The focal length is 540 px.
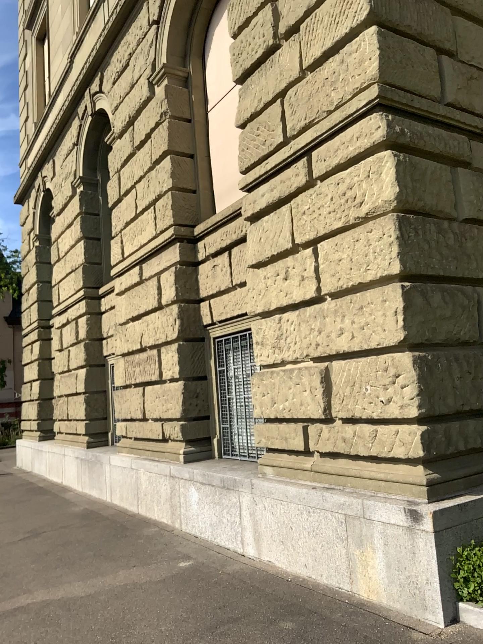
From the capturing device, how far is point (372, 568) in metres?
3.71

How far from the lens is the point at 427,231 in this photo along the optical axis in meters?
4.19

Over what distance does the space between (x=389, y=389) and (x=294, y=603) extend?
1.60 meters

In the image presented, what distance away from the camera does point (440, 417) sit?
3.91 metres

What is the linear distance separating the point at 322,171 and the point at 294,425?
7.18 feet

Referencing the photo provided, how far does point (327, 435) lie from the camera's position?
14.3 ft

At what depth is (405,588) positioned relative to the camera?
3418 millimetres

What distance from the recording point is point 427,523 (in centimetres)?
338

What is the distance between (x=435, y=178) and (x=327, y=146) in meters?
0.93

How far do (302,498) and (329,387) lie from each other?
3.00 ft

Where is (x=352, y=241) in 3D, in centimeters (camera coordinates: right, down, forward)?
(87, -57, 418)

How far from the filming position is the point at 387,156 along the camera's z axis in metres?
4.06

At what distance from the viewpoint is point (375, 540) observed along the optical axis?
3.72 m

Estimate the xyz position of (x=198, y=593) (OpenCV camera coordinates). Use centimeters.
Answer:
(-31, 210, 405)

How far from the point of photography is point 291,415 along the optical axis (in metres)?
4.71

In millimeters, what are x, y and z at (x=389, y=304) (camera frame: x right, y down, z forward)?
(1079, -77, 3887)
